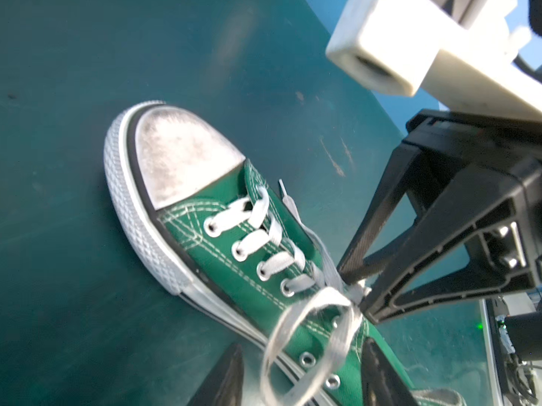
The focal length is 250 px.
Which way and how far, horizontally and vertically, to line the fingers up with the green sneaker at (223, 241)? No need to be exact. Go 4 cm to the left and 1 cm up.
Still short of the green sneaker at (223, 241) after the jaws advance 8 cm straight ahead? Return a boolean. False
